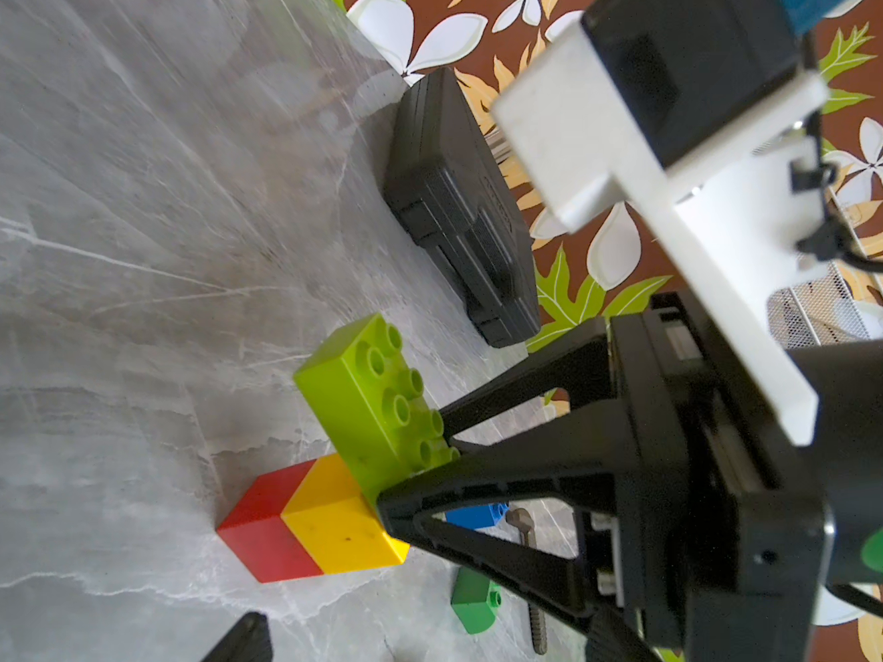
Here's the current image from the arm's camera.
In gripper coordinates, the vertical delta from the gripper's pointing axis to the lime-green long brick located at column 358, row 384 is 31 mm up.
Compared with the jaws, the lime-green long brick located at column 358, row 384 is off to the left.
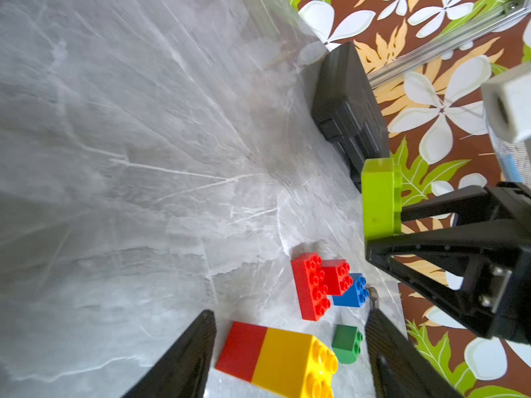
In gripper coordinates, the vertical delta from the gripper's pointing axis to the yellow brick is 54 mm down.
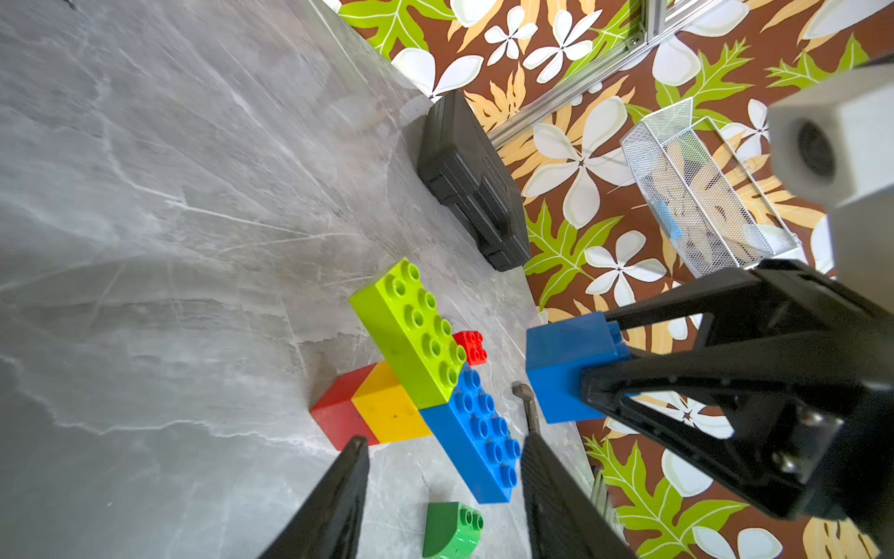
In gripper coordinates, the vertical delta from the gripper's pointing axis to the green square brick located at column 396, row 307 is 13 mm up.
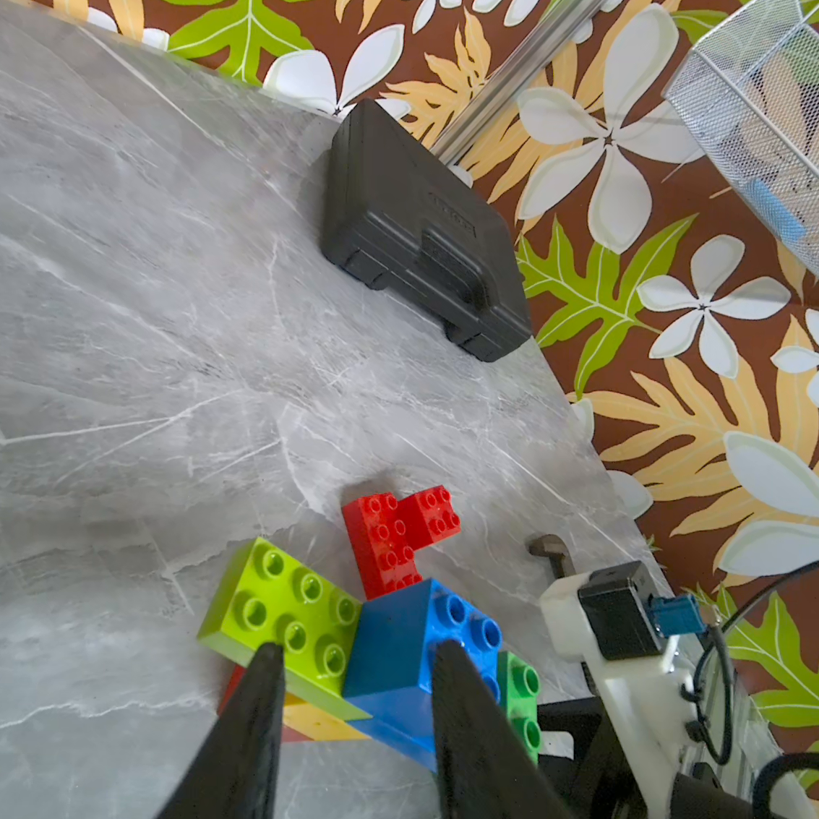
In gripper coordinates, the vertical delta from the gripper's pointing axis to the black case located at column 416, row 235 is 14 mm up.
